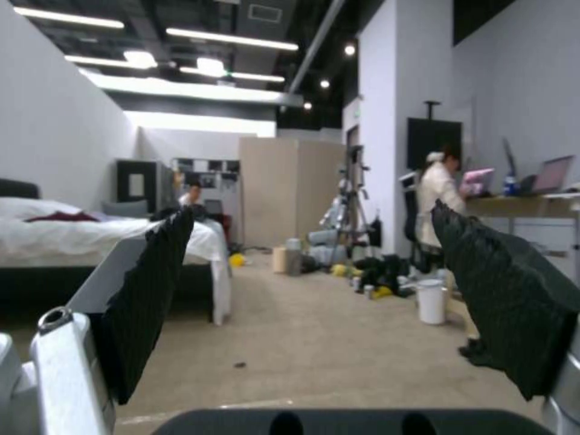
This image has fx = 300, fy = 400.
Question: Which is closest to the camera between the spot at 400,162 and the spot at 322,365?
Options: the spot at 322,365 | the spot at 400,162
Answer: the spot at 322,365

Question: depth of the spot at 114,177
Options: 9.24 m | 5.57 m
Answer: 5.57 m

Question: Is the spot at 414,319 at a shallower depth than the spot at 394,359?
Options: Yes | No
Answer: No

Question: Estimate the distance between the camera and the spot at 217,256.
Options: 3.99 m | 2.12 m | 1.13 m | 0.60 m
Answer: 2.12 m

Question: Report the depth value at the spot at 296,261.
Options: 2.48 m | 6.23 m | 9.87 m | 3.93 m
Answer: 3.93 m

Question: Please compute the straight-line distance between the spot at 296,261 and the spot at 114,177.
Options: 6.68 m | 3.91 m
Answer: 3.91 m

